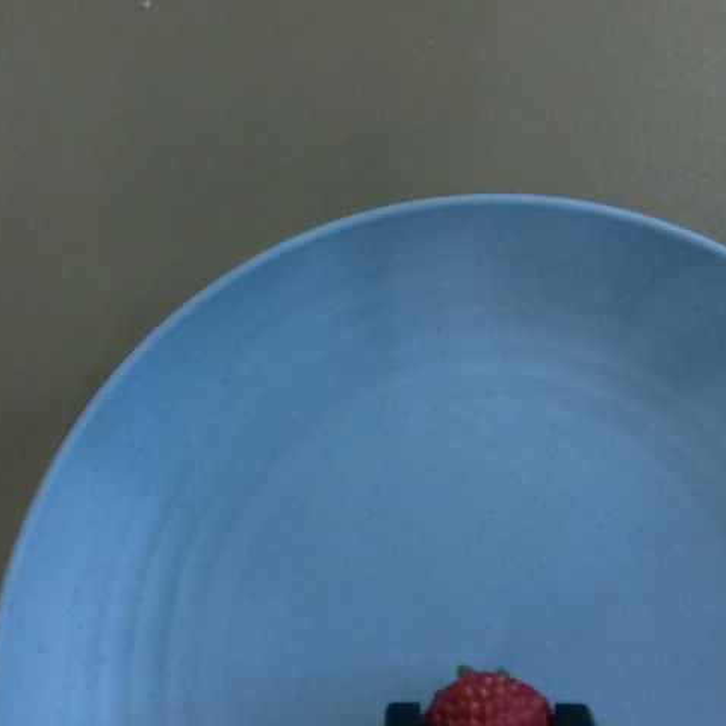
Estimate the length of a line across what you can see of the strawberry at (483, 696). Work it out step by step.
Actual span ≈ 2.3 cm
Edges: (436, 696), (543, 696)
Span in the image = 543 - 436 = 107 px
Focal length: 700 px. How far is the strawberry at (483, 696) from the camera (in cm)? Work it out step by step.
Depth = focal length × actual span / span in the image = 700 × 2.3 / 107 = 15.0 cm
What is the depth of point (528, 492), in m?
0.182
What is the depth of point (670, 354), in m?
0.180
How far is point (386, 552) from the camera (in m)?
0.182
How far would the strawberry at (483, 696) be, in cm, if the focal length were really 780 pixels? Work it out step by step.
Depth = focal length × actual span / span in the image = 780 × 2.3 / 107 = 16.8 cm
